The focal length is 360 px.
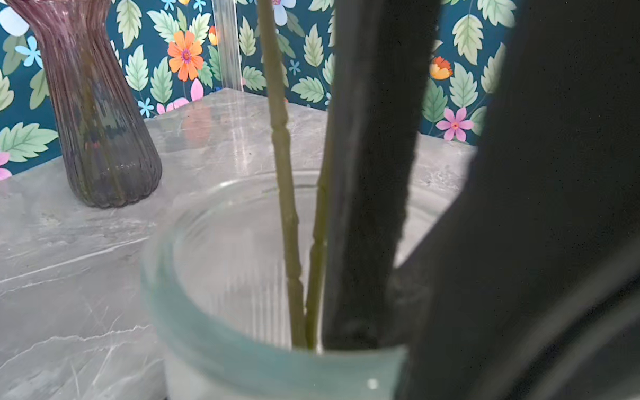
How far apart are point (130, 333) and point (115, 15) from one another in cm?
51.6

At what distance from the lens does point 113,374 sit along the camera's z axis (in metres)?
0.259

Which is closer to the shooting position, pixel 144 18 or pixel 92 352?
pixel 92 352

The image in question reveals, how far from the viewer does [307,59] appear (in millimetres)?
730

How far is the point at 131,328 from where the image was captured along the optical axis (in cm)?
29.1

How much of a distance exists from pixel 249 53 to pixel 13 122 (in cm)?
44.7

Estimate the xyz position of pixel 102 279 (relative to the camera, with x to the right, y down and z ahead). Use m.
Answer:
(-0.204, 0.070, 0.334)

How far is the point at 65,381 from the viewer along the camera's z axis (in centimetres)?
25.4

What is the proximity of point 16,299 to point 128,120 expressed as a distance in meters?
0.197

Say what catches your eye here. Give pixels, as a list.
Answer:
- clear glass vase [274,370]

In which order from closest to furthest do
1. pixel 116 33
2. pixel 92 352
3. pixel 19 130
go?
pixel 92 352 → pixel 19 130 → pixel 116 33

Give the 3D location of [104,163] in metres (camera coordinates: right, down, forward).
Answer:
(-0.240, -0.038, 0.399)

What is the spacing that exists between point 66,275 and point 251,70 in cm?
59.1

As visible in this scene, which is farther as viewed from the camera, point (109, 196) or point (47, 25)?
point (109, 196)

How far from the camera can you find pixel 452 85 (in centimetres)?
61.8

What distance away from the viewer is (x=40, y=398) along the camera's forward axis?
0.245 meters

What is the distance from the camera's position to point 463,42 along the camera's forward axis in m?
0.582

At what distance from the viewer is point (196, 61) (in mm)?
744
